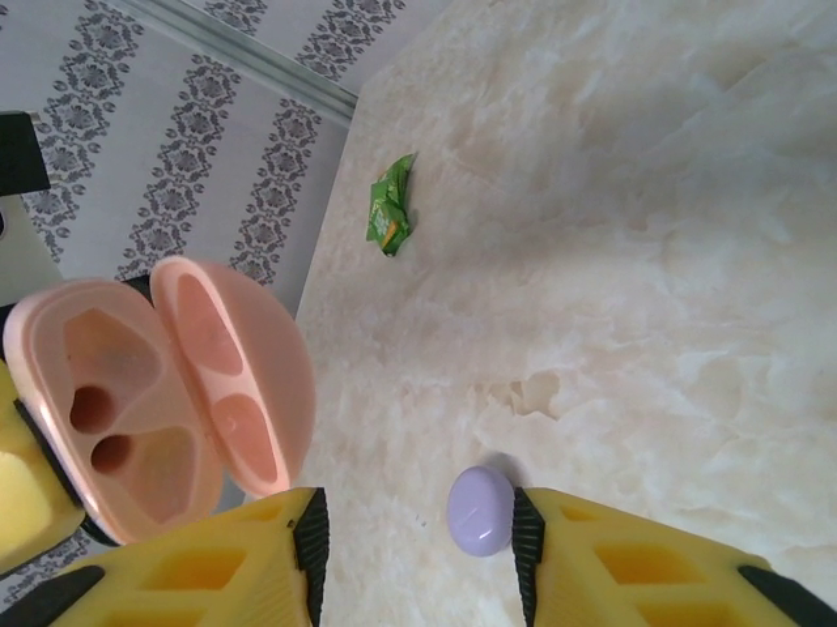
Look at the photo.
1. If this photo were placed immediately to the left of another photo, would the lid be closer to the join than to this photo's outer edge?
no
2. Splitting the image down the middle and listing items per half, on which half's list, left or right, does the lid appear?
left
